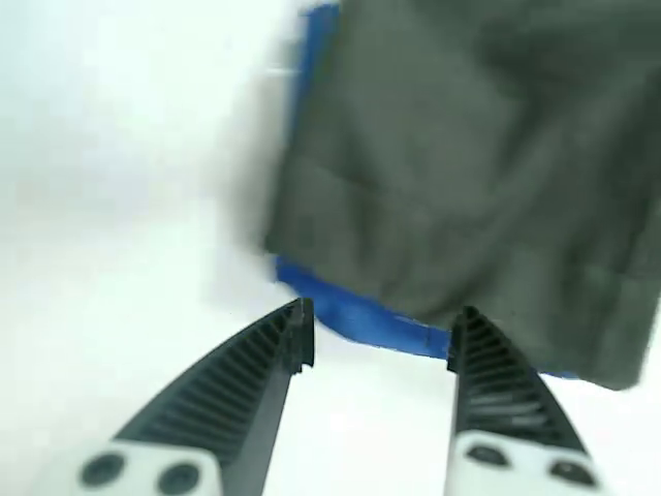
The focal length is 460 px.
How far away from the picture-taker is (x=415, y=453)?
0.24 m

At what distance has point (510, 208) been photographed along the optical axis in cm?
19.2

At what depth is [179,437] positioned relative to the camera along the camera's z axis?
0.08m

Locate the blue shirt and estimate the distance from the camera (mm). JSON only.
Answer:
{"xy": [352, 305], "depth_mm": 191}

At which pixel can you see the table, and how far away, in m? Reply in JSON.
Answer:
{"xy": [103, 155], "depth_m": 0.213}

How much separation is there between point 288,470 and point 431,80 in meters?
0.19

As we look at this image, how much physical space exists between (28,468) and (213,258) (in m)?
0.13

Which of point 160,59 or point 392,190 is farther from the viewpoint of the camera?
point 160,59

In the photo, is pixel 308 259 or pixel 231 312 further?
pixel 231 312

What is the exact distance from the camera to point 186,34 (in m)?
0.22

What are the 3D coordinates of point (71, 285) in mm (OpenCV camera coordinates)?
(-122, 17, 213)

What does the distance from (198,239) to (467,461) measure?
175 mm

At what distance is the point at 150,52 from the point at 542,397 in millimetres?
213

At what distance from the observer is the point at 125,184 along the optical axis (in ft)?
0.70

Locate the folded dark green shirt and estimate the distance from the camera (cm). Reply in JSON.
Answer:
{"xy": [465, 155], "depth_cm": 19.0}

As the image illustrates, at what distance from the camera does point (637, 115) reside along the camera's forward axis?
0.18 meters

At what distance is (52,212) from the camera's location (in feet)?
0.69

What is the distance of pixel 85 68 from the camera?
0.21 meters

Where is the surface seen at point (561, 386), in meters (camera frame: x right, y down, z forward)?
(0.117, 0.073, 0.247)
